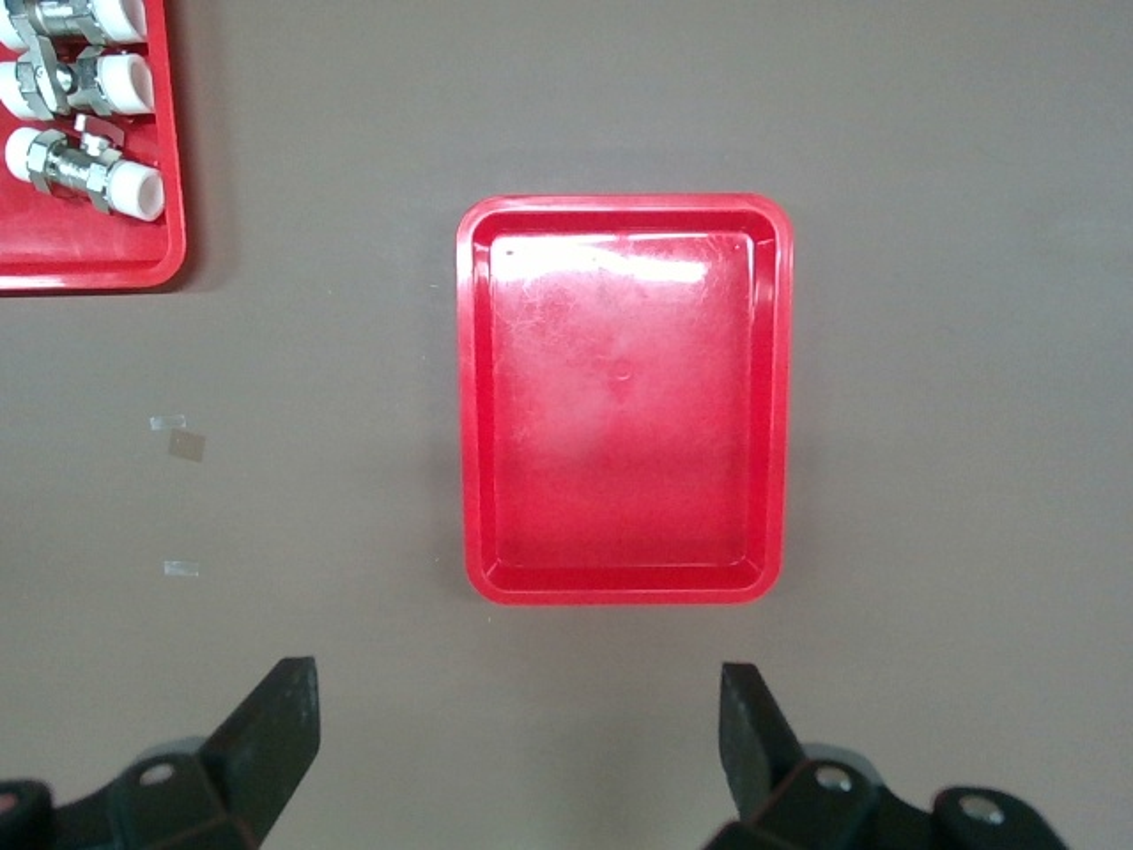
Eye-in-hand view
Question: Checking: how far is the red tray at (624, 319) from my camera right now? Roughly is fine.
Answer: It's roughly 57 centimeters from the lens.

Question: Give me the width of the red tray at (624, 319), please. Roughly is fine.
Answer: Looks like 26 centimeters.

